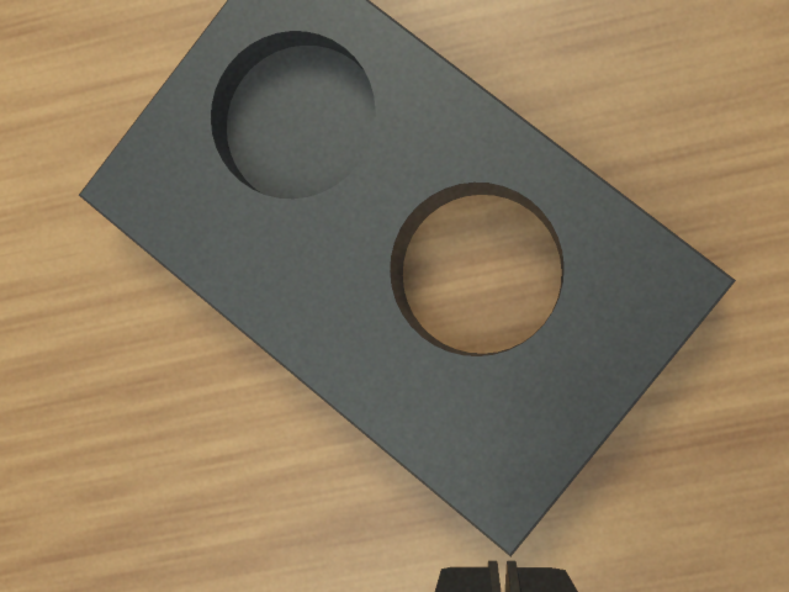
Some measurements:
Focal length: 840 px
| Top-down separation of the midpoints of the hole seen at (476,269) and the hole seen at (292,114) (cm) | 4 cm |
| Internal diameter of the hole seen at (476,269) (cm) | 3 cm |
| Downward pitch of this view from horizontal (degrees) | 80 degrees |
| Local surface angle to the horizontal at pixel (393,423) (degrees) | 0 degrees |
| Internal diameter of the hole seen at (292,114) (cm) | 3 cm |
